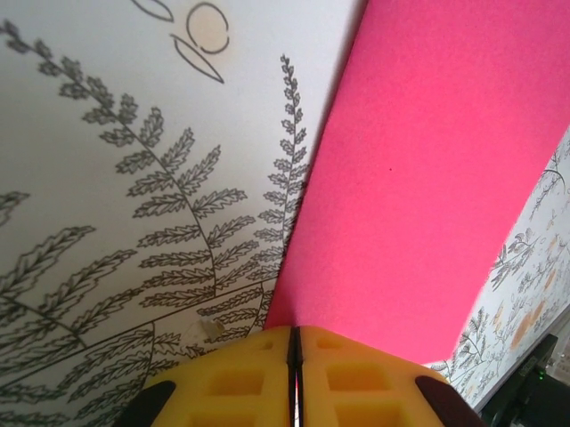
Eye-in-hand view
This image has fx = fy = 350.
foreground pick, pixel <360, 151> vs pixel <442, 381> = pixel <442, 381>
lens-to-pixel <271, 246> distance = 3.1 in
pixel <328, 45> vs pixel <541, 299> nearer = pixel <328, 45>
pixel <250, 326> range from camera = 3.3 in
Euclidean distance pixel <442, 381> to pixel <328, 45> = 2.7 in
depth at pixel <298, 25> = 2.6 in
range pixel <541, 299> to pixel <298, 25> = 14.8 in
